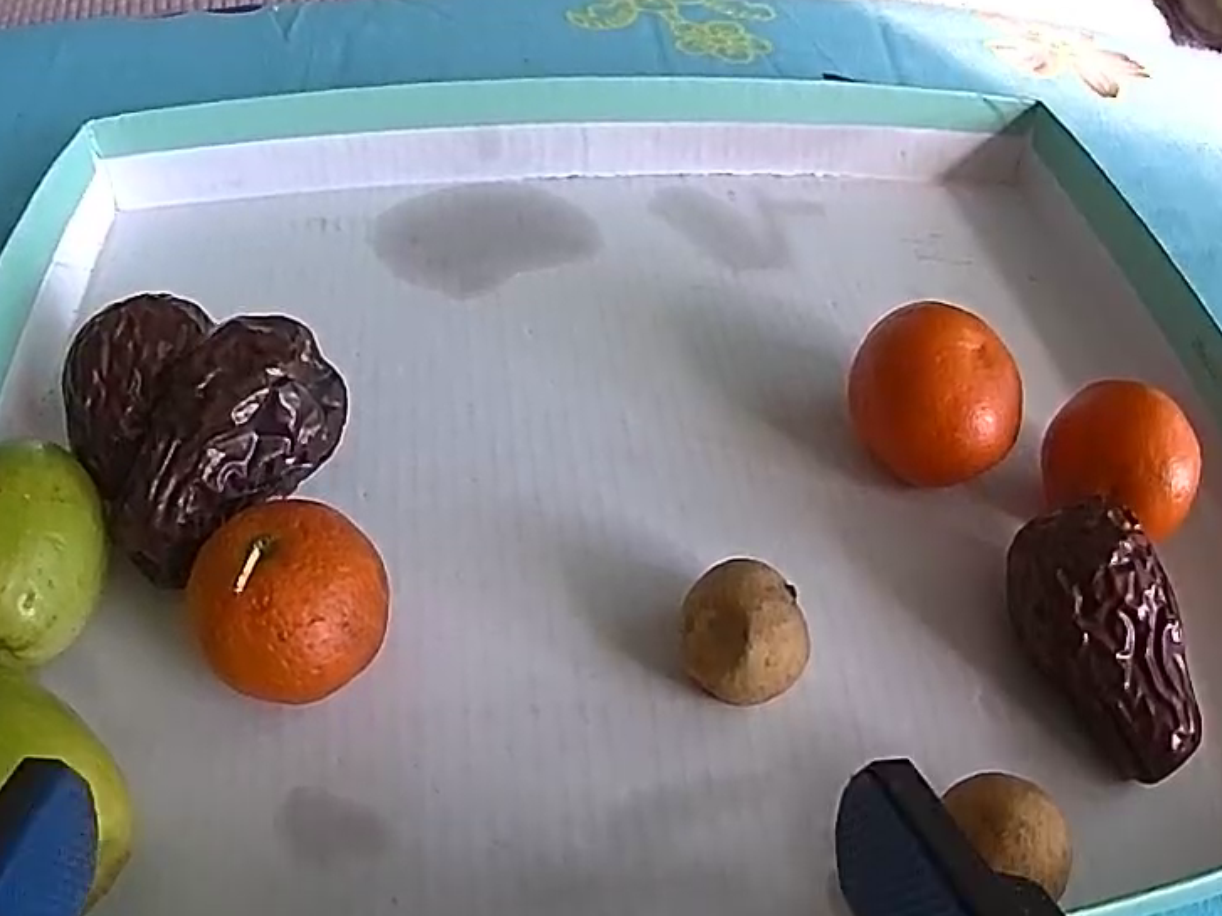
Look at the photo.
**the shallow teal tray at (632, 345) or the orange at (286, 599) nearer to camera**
Should be the orange.

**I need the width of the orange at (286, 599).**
Around 0.035 meters, I'd say.

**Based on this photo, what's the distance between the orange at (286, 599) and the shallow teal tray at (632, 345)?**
About 0.116 meters apart.

